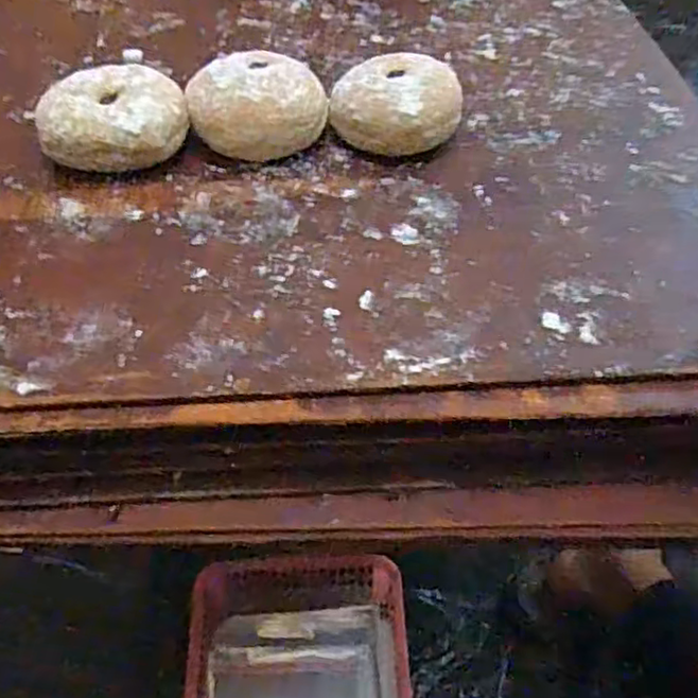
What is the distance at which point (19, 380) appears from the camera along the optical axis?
32.9cm

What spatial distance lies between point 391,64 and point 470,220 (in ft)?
0.413

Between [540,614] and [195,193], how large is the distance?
0.538 metres

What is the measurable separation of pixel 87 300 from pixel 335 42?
0.325m

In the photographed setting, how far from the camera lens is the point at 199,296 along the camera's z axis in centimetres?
36.9

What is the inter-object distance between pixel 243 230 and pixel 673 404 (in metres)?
0.249

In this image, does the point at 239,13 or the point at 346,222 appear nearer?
the point at 346,222

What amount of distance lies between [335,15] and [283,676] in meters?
0.585

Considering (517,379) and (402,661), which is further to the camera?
(402,661)

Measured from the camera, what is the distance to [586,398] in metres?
0.342

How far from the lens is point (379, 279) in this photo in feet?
1.256

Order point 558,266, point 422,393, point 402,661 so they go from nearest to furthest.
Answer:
point 422,393 → point 558,266 → point 402,661

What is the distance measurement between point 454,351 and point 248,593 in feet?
1.360

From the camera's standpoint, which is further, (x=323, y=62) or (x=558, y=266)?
(x=323, y=62)

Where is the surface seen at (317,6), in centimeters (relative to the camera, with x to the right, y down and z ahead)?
(-2.7, -29.8, 60.9)

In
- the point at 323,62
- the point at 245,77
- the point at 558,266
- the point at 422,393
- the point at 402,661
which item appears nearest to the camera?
the point at 422,393

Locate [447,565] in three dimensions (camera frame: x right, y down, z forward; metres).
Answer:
(0.102, 0.227, 0.730)

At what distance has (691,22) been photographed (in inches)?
67.53

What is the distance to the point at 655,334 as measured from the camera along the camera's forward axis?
360mm

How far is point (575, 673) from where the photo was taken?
68.1 centimetres

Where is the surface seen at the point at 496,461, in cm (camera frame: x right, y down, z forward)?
(7.8, 6.0, 36.8)

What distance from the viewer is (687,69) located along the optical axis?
174.4cm

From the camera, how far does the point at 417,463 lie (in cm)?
36.9
